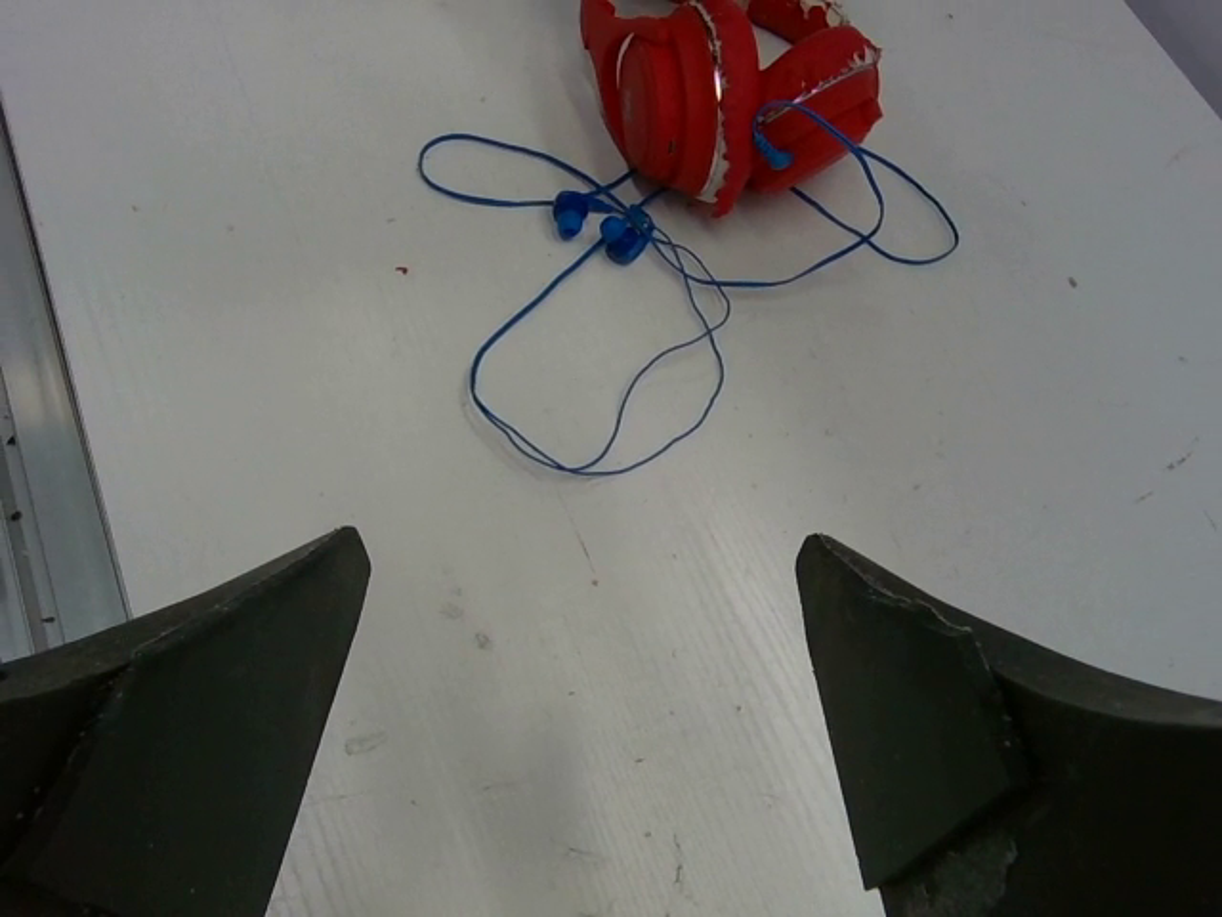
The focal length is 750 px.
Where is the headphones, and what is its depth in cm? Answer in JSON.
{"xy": [684, 90], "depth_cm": 31.3}
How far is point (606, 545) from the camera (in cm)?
29.8
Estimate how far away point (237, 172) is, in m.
0.324
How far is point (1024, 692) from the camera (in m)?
0.073
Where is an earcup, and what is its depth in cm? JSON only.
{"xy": [829, 71], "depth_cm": 31.5}
